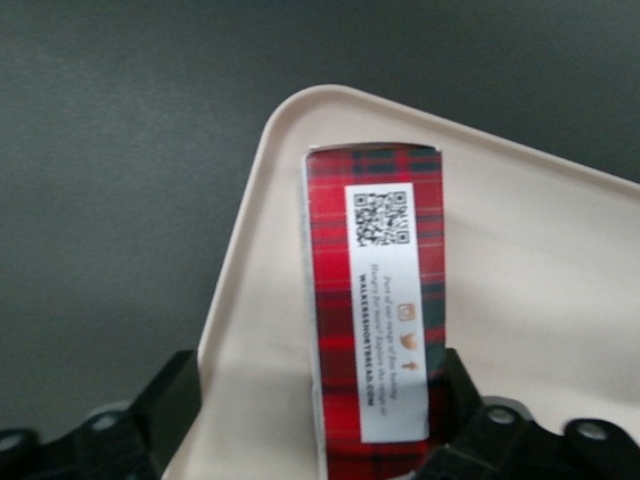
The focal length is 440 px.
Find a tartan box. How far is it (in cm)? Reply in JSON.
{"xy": [396, 168], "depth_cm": 12.5}
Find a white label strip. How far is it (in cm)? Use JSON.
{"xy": [379, 210], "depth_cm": 12.5}
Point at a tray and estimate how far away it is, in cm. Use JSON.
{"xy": [576, 273], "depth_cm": 24.1}
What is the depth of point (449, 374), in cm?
12.8
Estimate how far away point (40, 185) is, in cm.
21.6
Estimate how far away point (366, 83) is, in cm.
23.2
